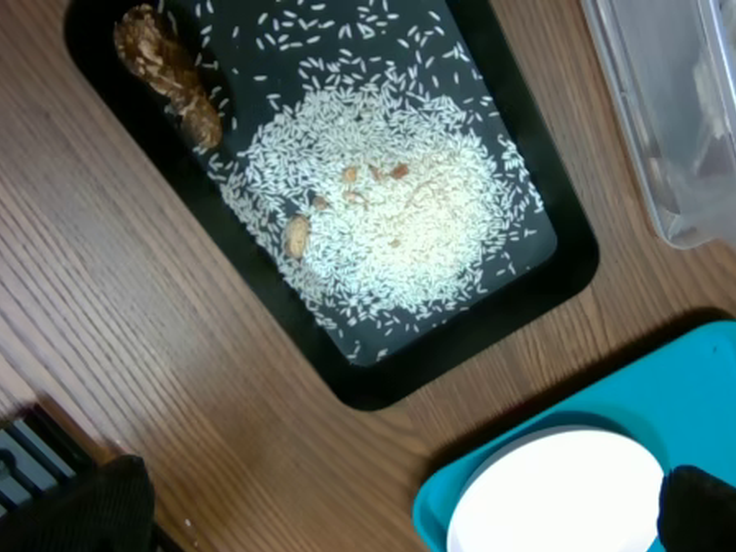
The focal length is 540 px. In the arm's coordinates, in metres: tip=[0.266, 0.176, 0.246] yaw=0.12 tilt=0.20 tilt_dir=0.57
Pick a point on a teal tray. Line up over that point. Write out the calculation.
Teal tray: at (690, 400)
Going straight down, the gripper lands at: (337, 206)
Error right in the picture ≈ 0.279 m
Error up in the picture ≈ -0.165 m
Picture right, in the arm's axes = (cos(yaw), sin(yaw)) = (cos(0.12), sin(0.12)) = (0.993, 0.120)
Picture up, in the arm's axes = (-sin(yaw), cos(yaw)) = (-0.120, 0.993)
Move = error right · picture right + error up · picture up = 0.279 · (0.993, 0.120) + (-0.165) · (-0.120, 0.993) = (0.297, -0.130) m
Goal = tip + move = (0.266, 0.176) + (0.297, -0.130) = (0.563, 0.046) m
Length of the move = √(0.297² + (-0.130)²) = 0.324 m
Lined up before the move (within 0.02 m)? 0.324 ≥ 0.02, so no
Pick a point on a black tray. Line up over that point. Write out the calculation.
Black tray: at (372, 386)
Going straight down, the gripper lands at: (337, 206)
Error right in the picture ≈ 0.019 m
Error up in the picture ≈ -0.122 m
Picture right, in the arm's axes = (cos(yaw), sin(yaw)) = (cos(0.12), sin(0.12)) = (0.993, 0.120)
Picture up, in the arm's axes = (-sin(yaw), cos(yaw)) = (-0.120, 0.993)
Move = error right · picture right + error up · picture up = 0.019 · (0.993, 0.120) + (-0.122) · (-0.120, 0.993) = (0.034, -0.119) m
Goal = tip + move = (0.266, 0.176) + (0.034, -0.119) = (0.300, 0.057) m
Length of the move = √(0.034² + (-0.119)²) = 0.124 m
Lined up before the move (within 0.02 m)? 0.124 ≥ 0.02, so no
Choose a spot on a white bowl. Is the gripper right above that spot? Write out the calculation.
White bowl: at (551, 533)
Going straight down, the gripper lands at: (337, 206)
Error right in the picture ≈ 0.172 m
Error up in the picture ≈ -0.287 m
Picture right, in the arm's axes = (cos(yaw), sin(yaw)) = (cos(0.12), sin(0.12)) = (0.993, 0.120)
Picture up, in the arm's axes = (-sin(yaw), cos(yaw)) = (-0.120, 0.993)
Move = error right · picture right + error up · picture up = 0.172 · (0.993, 0.120) + (-0.287) · (-0.120, 0.993) = (0.205, -0.264) m
Goal = tip + move = (0.266, 0.176) + (0.205, -0.264) = (0.471, -0.088) m
Length of the move = √(0.205² + (-0.264)²) = 0.334 m
Lined up (within 0.02 m)? 0.334 ≥ 0.02, so no
